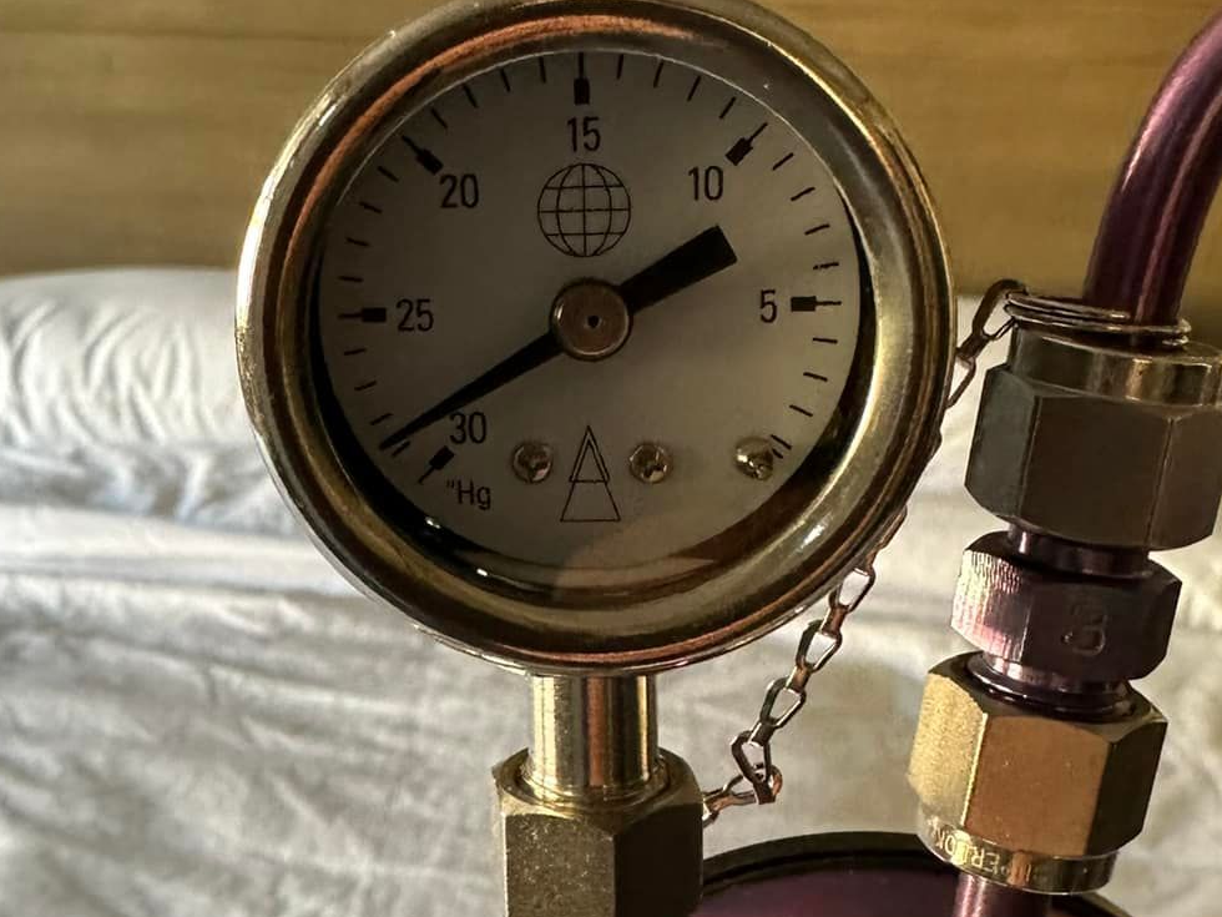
> Estimate the gauge glass lens located at (592, 318)'s real width, not how big it looks in the image.
3.9 cm
> What is the longest measurement of the black gauge needle located at (551, 349)?
2.9 cm
> Let me know the depth of the metal chain located at (842, 601).
20.9 cm
